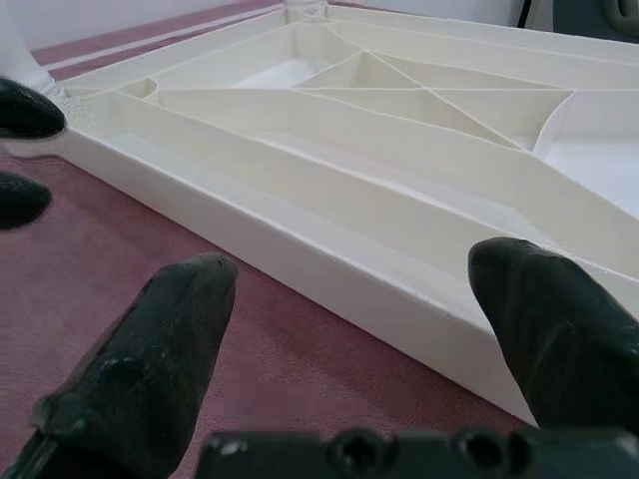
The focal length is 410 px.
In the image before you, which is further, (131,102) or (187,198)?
(131,102)

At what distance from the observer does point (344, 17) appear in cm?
35.2

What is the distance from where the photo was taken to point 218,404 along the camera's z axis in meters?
0.129

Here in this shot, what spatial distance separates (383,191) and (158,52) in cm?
21.6

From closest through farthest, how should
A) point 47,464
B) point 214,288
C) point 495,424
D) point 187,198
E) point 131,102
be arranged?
point 47,464 → point 214,288 → point 495,424 → point 187,198 → point 131,102

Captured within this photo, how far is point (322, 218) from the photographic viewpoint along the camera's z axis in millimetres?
182

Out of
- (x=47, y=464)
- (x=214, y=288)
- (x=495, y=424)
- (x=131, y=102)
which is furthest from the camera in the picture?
(x=131, y=102)

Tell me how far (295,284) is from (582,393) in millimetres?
100

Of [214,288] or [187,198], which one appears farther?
[187,198]

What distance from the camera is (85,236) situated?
0.652 feet

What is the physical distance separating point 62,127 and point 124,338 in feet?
0.410

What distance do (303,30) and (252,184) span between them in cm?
20.4

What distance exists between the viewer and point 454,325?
0.354 feet

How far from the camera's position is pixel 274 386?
0.442 feet

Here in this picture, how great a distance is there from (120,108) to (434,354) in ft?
0.768

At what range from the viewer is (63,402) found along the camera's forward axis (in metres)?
0.055

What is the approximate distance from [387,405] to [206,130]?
154 mm

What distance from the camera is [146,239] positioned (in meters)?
0.186

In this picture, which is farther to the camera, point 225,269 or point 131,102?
point 131,102

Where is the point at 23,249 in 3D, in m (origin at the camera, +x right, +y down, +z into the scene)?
(-0.139, 0.009, 0.190)

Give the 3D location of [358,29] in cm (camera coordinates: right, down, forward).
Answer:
(3.4, -17.0, 34.1)

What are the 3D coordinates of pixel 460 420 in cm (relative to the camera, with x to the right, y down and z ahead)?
(4.1, 5.5, 11.7)

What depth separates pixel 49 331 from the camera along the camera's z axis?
0.155 m
